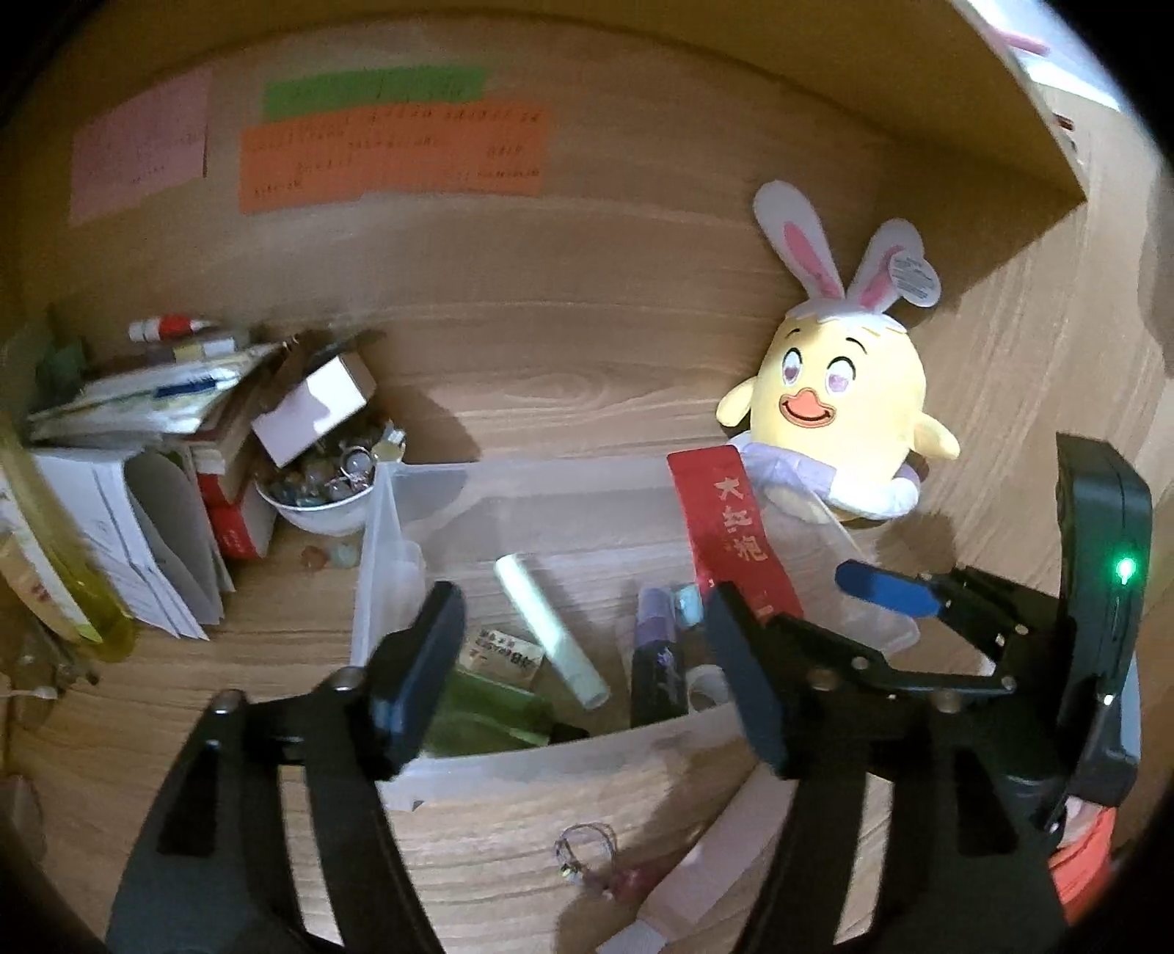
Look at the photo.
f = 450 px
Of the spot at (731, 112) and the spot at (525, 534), the spot at (525, 534) is lower.
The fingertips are 11.6 centimetres off the shelf.
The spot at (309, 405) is 9.8 centimetres above the shelf.
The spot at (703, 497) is 6.0 centimetres above the shelf.
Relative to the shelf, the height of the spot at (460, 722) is 4.6 centimetres.
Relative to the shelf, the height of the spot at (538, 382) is 6.2 centimetres.
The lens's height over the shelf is 22.3 centimetres.
